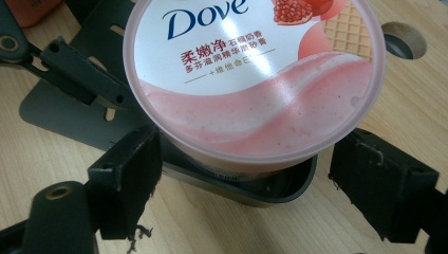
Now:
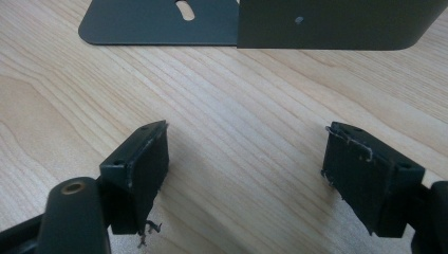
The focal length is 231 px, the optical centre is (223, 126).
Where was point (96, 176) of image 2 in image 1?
on the gripper
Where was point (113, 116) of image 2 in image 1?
[15, 201]
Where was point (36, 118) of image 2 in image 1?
out of view
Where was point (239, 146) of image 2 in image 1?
out of view
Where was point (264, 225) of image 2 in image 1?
out of view
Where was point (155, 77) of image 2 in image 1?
[60, 173]
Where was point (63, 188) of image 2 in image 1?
on the gripper
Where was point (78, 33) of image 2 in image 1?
[22, 109]
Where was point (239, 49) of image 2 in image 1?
hidden
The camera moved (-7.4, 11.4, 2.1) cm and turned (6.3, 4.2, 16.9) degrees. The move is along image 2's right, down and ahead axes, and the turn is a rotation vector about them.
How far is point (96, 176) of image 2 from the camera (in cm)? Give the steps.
In image 1: it moves with the camera, so can't triangulate
Depth by eye: about 10.3 cm
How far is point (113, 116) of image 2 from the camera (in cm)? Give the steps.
In image 1: (15, 201)
Lens distortion: small
Without the rotation = (15, 201) rotated by (-6.3, -4.2, -16.9) degrees = (8, 306)
Parallax in y = 306 - 116 = 190 px
Pixels from centre = 306 - 126 = 180 px
Depth = (focal length * move down - pixels from centre * move ahead) / parallax = (231 * 11.4 - 180 * 2.1) / 190 = (2633.4 - 378) / 190 = 2255.4 / 190 = 11.9 cm
